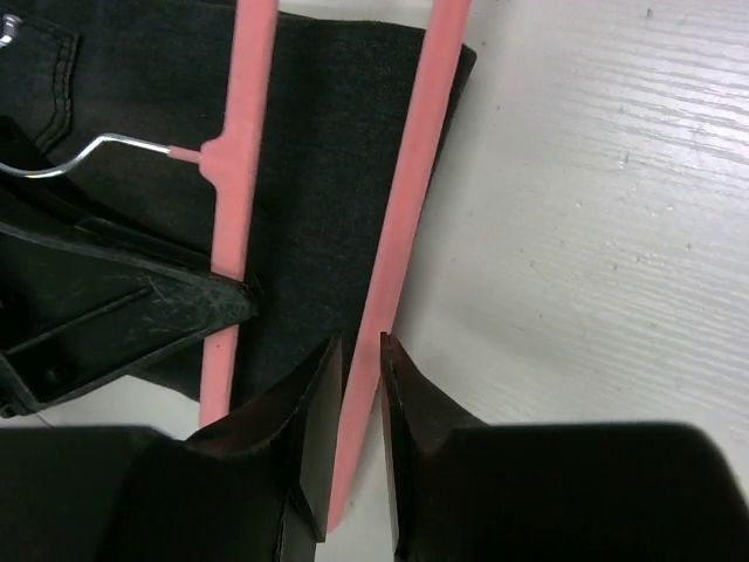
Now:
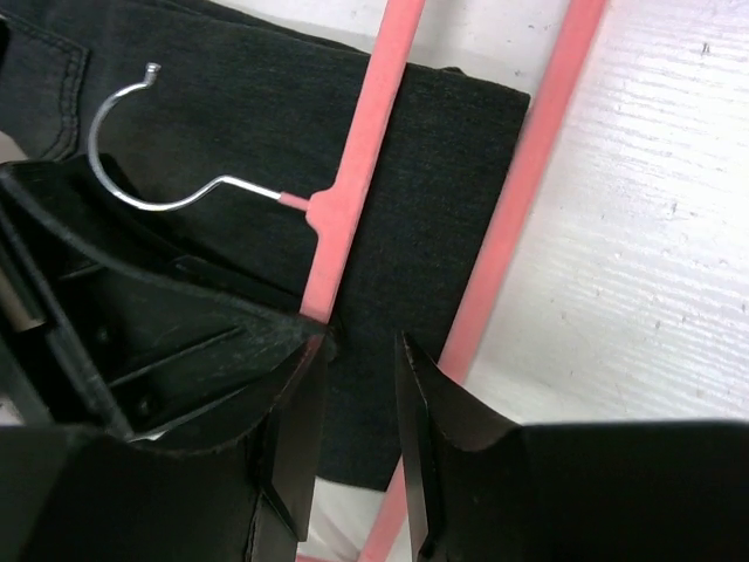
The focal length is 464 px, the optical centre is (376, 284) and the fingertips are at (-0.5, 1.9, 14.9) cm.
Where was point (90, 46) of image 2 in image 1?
[81, 31]
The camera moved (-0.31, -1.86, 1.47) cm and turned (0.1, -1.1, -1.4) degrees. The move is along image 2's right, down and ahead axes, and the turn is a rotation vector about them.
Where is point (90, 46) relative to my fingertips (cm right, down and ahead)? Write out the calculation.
In image 1: (81, 31)
Lens distortion: small
Without the rotation = (81, 31) rotated by (-0.1, 1.1, 1.4) degrees = (100, 28)
Shift in y = 28 - 46 = -18 px
Pixels from centre = 28 - 284 = -256 px
Depth = (focal length · move down - pixels from centre · move ahead) / shift = (464 · (-1.86) - (-256) · 1.47) / (-18) = (-863.04 - (-376.32)) / (-18) = -486.72 / (-18) = 27.0 cm
Right of the camera ≈ -16.9 cm
Down from the camera ≈ -14.0 cm
From the fingertips = (right, down, depth) - fingertips = (-16.9, -14.0, 27.0) - (-0.5, 1.9, 14.9) = (-16.4, -15.9, 12.1) cm
Would the fingertips close on that exact spot? no
